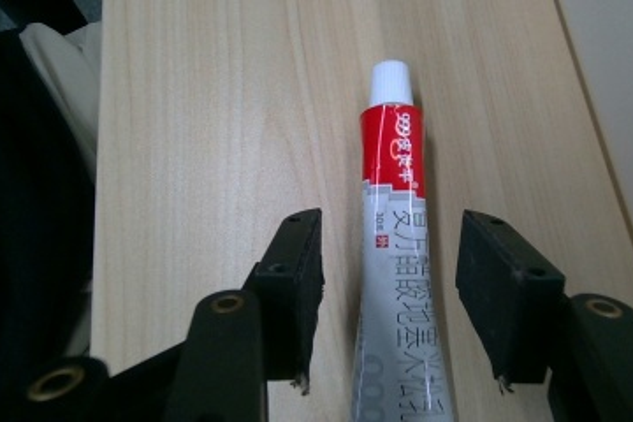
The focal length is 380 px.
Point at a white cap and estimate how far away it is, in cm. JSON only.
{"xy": [391, 80], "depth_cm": 12.5}
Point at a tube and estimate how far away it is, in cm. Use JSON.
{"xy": [401, 385], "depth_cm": 10.8}
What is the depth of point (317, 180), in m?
0.140
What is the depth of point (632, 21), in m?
0.143
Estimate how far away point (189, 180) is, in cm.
14.3
